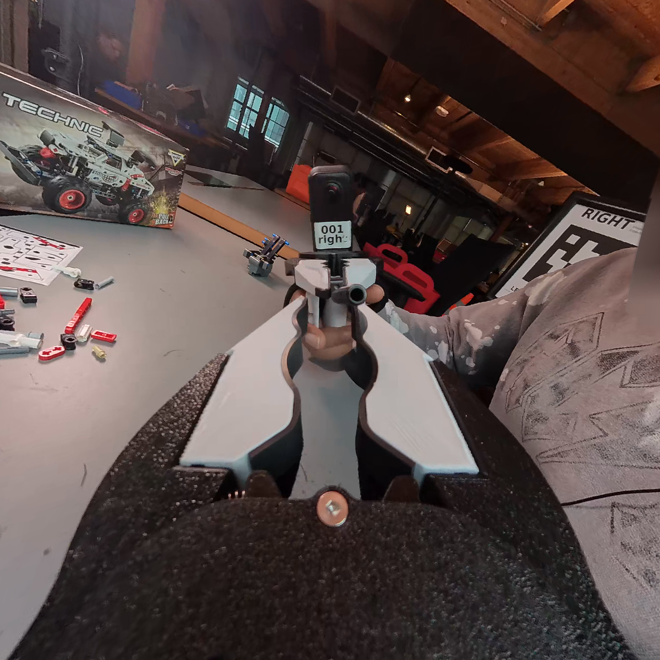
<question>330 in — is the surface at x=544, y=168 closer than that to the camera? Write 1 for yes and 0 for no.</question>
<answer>1</answer>
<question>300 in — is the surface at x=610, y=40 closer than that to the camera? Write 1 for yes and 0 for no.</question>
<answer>1</answer>
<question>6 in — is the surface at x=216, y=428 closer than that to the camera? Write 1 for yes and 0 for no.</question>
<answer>1</answer>
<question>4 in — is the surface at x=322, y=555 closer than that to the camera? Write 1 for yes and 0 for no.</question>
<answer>1</answer>
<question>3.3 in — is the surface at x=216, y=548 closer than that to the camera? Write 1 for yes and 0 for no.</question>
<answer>1</answer>
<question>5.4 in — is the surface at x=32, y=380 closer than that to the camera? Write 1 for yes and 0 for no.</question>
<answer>0</answer>
